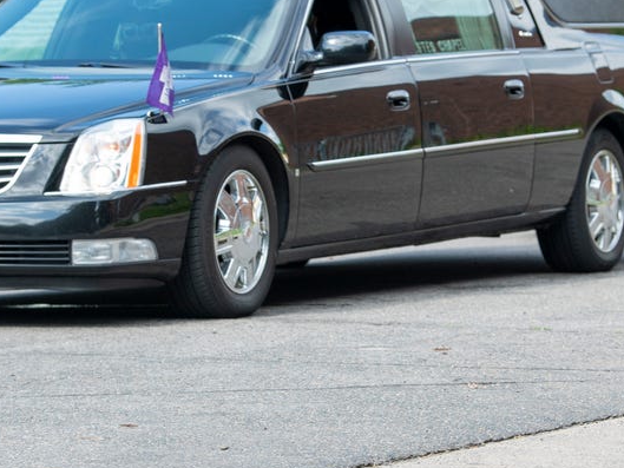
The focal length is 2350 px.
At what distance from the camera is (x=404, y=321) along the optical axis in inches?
406

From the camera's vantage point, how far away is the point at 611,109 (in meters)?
12.6

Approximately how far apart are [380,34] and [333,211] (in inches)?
41.5

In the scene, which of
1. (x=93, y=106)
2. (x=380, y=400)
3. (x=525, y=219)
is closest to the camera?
(x=380, y=400)

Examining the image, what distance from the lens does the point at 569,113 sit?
40.3 feet

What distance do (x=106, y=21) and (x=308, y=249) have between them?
1.50m

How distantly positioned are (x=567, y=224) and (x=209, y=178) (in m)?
2.95

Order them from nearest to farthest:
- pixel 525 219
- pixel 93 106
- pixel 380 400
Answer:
pixel 380 400 → pixel 93 106 → pixel 525 219

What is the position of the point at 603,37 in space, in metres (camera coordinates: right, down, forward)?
(1.62, -1.10, 13.00)

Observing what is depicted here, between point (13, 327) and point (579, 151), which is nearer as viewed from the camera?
point (13, 327)

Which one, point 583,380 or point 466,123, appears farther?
point 466,123

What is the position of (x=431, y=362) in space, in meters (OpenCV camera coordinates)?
(0.45, 0.49, 8.91)

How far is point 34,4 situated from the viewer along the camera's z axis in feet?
37.9

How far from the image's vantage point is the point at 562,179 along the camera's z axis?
12.3 metres

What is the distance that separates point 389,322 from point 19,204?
1.72 metres

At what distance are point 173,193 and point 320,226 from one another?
107cm

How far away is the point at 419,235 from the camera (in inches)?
449

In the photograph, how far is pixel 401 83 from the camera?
1123 cm

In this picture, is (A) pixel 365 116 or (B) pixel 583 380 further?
(A) pixel 365 116

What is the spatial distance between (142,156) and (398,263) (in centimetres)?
397

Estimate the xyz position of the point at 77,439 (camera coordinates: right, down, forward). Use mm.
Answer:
(-722, 631, 7256)

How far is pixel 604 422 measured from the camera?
7590 millimetres

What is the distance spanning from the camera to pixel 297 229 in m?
10.6
